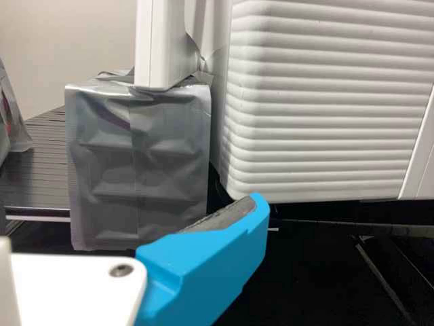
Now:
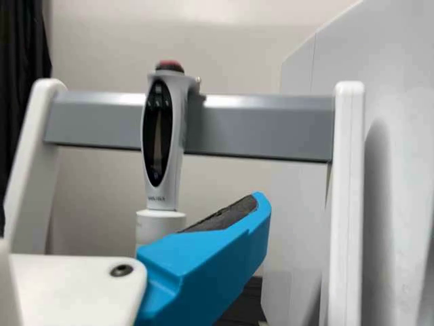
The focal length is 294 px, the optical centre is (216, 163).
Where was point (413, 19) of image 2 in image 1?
out of view
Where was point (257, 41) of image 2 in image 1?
out of view
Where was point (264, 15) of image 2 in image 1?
out of view
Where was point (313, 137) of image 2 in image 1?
out of view
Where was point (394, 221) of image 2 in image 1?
out of view
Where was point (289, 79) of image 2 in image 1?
out of view
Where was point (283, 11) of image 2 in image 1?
out of view
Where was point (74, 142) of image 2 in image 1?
out of view
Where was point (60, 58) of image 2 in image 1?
out of view
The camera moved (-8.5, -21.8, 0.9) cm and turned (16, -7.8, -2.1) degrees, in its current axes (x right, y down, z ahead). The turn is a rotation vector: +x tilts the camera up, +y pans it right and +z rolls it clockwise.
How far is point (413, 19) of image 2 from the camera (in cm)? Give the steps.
Same point in image 1: out of view, so can't triangulate
Depth ≈ 20.6 cm
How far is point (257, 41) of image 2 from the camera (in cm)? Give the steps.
Same point in image 1: out of view, so can't triangulate
Depth ≈ 87.0 cm
